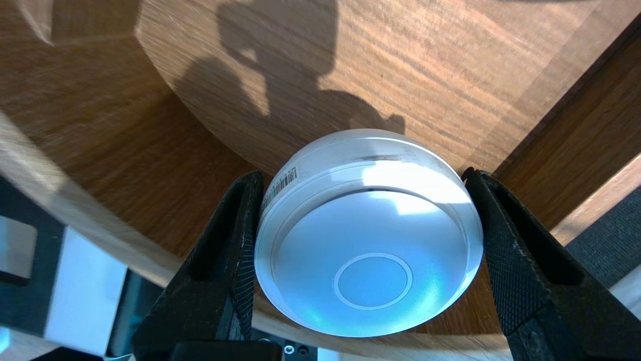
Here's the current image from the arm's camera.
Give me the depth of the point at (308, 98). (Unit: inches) 8.1
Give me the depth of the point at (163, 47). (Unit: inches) 7.8
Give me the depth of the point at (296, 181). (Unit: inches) 3.5
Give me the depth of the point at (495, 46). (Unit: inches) 7.1
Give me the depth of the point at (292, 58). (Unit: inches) 7.7
